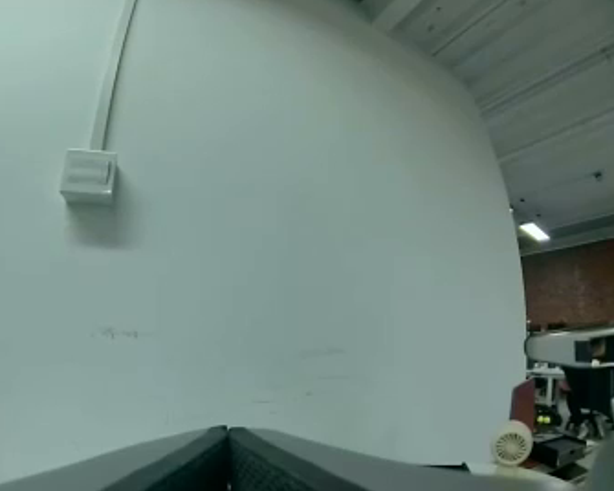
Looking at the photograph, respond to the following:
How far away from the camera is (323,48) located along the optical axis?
36.43 inches

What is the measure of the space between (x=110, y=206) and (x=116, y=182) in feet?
0.17

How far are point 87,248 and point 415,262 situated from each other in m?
0.84

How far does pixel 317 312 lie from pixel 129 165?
0.49m

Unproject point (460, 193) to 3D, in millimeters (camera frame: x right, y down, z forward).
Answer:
(649, -226, 1171)

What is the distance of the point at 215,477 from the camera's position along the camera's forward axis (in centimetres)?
7.8

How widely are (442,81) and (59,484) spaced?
1987mm

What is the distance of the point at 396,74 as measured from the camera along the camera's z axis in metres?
1.18

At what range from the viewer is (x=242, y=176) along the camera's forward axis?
1.922 ft

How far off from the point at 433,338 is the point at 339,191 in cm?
52.0

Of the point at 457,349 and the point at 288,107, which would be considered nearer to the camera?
the point at 288,107

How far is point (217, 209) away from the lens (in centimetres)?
53.2

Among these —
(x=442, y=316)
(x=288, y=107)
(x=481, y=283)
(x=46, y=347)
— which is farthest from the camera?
(x=481, y=283)

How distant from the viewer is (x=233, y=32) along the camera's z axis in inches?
28.21

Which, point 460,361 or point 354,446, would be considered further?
point 460,361

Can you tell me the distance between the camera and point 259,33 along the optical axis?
30.43 inches

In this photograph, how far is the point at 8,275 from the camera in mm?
281

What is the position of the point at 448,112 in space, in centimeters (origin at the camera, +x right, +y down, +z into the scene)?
(73.2, -67.2, 137.7)

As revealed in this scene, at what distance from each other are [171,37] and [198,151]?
1.227 feet

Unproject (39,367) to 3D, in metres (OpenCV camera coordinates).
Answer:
(-0.414, 0.187, 0.275)

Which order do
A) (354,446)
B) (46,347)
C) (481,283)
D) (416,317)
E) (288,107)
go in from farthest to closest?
(481,283) > (416,317) > (288,107) > (354,446) > (46,347)

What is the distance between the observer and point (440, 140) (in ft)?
3.95

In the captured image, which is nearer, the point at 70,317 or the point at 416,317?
the point at 70,317
